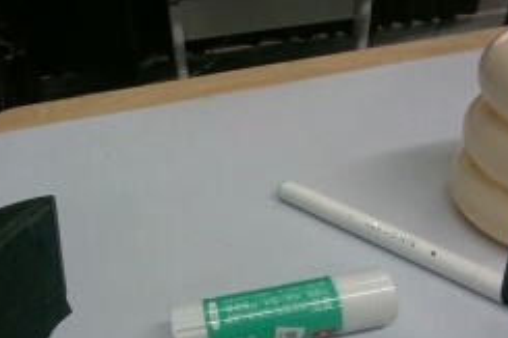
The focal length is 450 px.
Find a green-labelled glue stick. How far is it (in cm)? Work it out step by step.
Pixel: (283, 316)
Opposite edges: (173, 337), (397, 294)
Span in pixels = sqrt((397 - 173)^2 + (337 - 294)^2) = 228 px
Physical span ≈ 9.6 cm
Distance = focal length * physical span / span in pixels = 450 * 9.6 / 228 = 18.9 cm
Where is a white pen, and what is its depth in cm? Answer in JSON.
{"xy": [386, 239], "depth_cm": 23.9}
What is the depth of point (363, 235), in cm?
24.7
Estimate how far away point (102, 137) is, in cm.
35.9
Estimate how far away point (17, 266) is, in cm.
7.4
